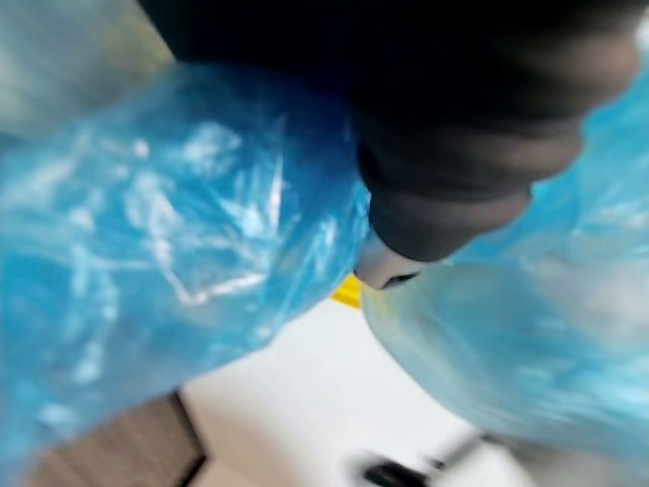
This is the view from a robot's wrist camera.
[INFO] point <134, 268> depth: 7.2 cm
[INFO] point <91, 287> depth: 7.1 cm
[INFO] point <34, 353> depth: 6.5 cm
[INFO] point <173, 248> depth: 7.1 cm
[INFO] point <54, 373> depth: 7.7 cm
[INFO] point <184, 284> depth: 9.3 cm
